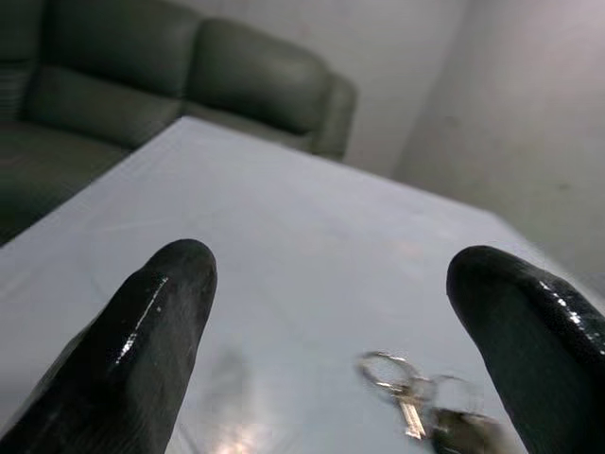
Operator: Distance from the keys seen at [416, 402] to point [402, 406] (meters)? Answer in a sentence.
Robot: From point [402, 406] to the keys seen at [416, 402] it is 0.012 m.
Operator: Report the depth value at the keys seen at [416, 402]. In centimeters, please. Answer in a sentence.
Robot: The keys seen at [416, 402] appears at a camera distance of 25.4 cm.
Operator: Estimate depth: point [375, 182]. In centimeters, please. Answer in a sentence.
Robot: Point [375, 182] appears at a camera distance of 83.5 cm.
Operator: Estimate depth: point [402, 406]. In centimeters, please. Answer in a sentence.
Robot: The range from the camera to point [402, 406] is 24.8 cm.
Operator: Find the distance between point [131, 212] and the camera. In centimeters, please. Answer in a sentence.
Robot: The estimated depth of point [131, 212] from the camera is 36.4 cm.
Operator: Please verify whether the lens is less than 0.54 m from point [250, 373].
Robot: Yes.
